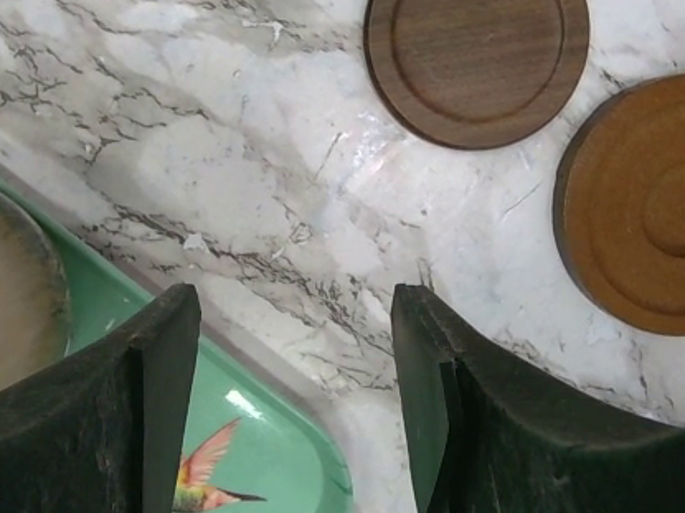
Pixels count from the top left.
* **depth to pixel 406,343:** 13.0 centimetres.
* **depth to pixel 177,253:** 26.4 centimetres.
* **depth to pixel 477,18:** 25.0 centimetres.
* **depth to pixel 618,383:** 29.3 centimetres.
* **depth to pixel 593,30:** 26.0 centimetres.
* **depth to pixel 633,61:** 26.4 centimetres.
